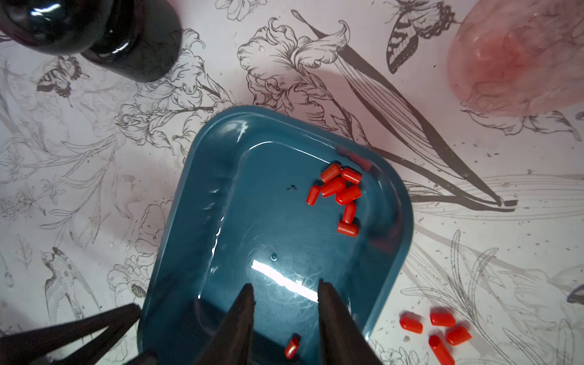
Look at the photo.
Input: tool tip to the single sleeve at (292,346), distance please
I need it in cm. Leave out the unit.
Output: 16.1
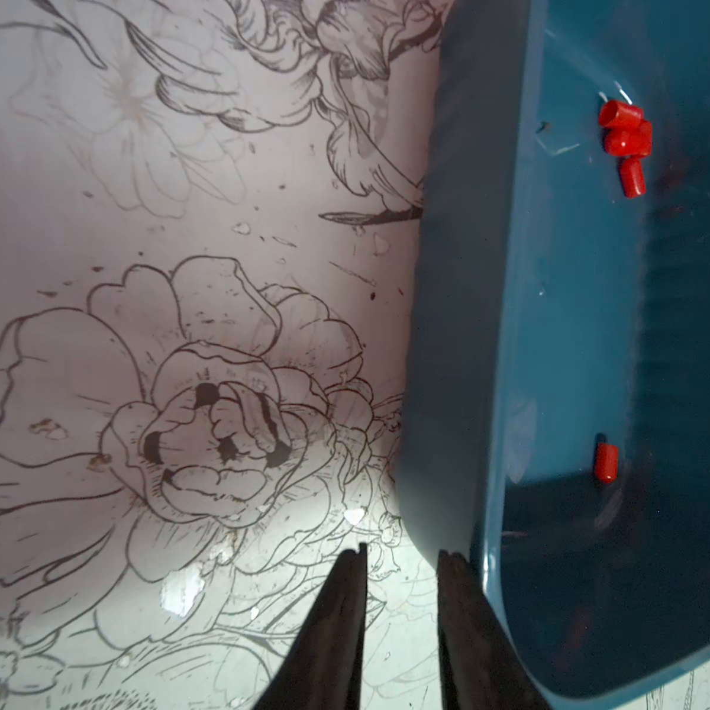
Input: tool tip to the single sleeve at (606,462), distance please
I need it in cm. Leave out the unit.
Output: 14.5
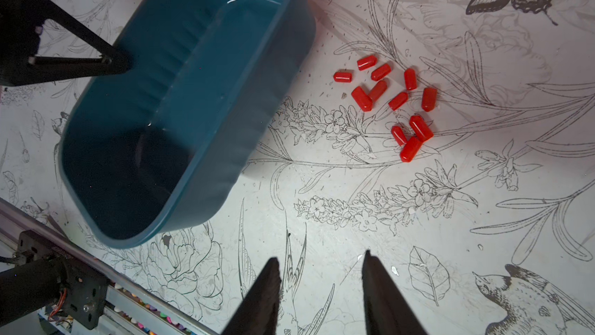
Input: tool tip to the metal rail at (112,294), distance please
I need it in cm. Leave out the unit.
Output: 41.5
